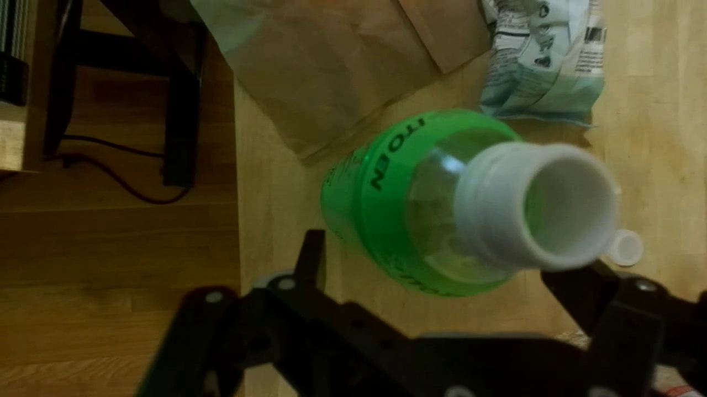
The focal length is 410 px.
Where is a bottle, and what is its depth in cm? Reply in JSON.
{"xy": [470, 205], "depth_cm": 9.4}
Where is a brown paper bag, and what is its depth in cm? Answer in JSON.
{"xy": [327, 57], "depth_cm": 26.0}
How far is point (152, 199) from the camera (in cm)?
110.5
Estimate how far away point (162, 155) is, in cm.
109.3
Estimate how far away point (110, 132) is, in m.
1.091
